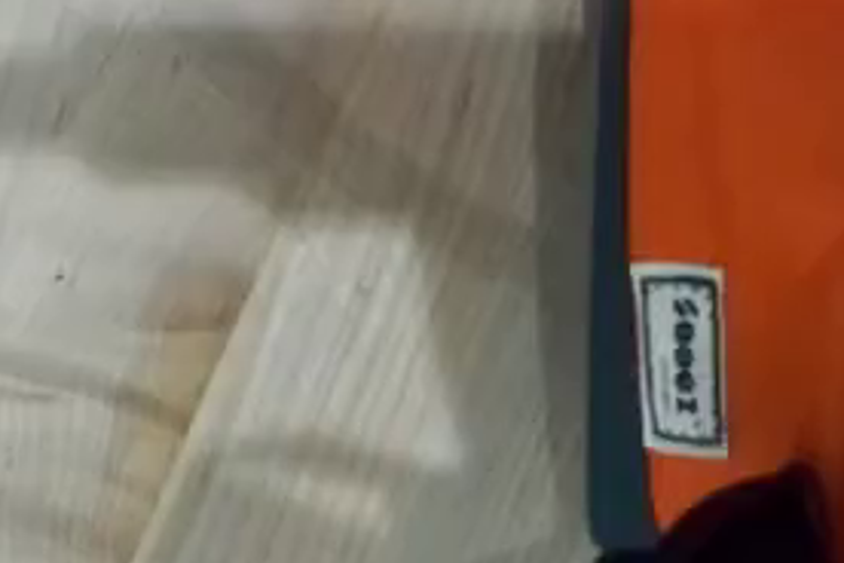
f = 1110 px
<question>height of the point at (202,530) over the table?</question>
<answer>It's 0.000 m up.</answer>
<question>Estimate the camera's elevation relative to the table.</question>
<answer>The camera is at 0.252 m.</answer>
